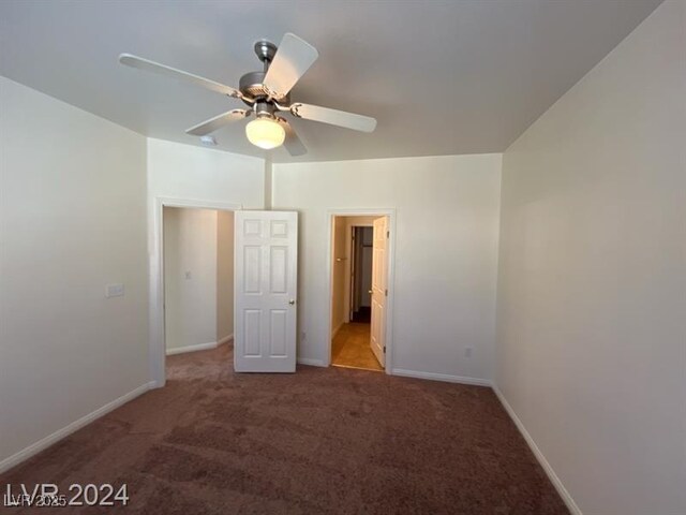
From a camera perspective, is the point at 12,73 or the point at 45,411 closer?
the point at 12,73

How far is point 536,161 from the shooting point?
7.28ft

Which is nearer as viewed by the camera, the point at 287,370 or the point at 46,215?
the point at 46,215

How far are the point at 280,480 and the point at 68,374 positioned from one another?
6.31 feet

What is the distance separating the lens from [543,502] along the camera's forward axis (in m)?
1.67

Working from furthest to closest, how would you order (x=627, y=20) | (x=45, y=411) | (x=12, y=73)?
(x=45, y=411) > (x=12, y=73) > (x=627, y=20)

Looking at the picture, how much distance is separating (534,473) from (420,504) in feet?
2.93

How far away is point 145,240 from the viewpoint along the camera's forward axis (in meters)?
2.82

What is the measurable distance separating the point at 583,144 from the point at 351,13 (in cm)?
153

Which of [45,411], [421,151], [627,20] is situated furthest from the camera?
[421,151]

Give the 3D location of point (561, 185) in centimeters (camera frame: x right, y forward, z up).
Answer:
(150, 185, 50)

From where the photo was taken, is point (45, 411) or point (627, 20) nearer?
point (627, 20)

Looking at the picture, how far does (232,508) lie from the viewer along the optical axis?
5.28 feet

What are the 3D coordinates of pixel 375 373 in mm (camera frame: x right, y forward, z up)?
(406, 3342, -1443)

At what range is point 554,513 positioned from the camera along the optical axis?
1604 mm

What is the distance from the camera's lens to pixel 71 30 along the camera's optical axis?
1349 millimetres

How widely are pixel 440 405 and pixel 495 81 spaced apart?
9.12 feet

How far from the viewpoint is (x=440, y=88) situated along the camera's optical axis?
1780 mm

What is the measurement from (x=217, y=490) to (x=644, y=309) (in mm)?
2538

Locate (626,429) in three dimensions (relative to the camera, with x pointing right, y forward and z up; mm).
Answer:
(1330, 1264, -807)

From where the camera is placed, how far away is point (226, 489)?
5.67ft

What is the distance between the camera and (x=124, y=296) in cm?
263

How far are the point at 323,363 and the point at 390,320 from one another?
1066 mm
